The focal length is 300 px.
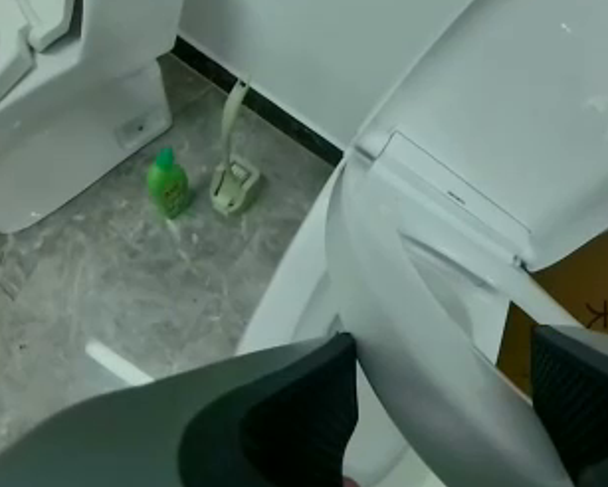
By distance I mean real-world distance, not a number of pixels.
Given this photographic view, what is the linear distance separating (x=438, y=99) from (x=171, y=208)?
2.135 ft

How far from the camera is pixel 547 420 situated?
6.7 cm

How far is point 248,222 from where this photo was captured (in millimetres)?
843

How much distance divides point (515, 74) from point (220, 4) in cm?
74.8

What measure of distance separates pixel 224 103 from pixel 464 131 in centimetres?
79.7

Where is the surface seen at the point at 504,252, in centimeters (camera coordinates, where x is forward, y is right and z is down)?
(42.3, 32.3, 2.5)

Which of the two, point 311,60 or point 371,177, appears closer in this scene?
point 371,177

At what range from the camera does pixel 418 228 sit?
412 millimetres

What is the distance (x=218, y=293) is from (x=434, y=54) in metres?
0.694

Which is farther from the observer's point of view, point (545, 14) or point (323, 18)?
point (323, 18)

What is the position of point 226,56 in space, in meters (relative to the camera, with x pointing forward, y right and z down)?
(0.807, -0.256, -0.510)

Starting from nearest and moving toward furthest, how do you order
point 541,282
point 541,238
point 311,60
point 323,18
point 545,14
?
point 545,14
point 541,238
point 323,18
point 311,60
point 541,282

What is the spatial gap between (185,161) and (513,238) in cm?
83.2

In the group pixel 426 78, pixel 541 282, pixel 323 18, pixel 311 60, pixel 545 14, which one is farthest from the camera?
pixel 541 282

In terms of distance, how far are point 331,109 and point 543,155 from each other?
0.567 m

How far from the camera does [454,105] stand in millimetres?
329

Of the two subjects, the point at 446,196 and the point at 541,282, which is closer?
the point at 446,196

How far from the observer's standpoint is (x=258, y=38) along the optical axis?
0.692 meters

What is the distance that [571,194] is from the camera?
0.323 metres

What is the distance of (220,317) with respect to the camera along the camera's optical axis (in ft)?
2.507

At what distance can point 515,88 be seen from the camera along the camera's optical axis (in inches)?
10.56

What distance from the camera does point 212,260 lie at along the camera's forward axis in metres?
0.798

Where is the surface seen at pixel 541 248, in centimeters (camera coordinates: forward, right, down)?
(39.8, 39.0, 2.3)
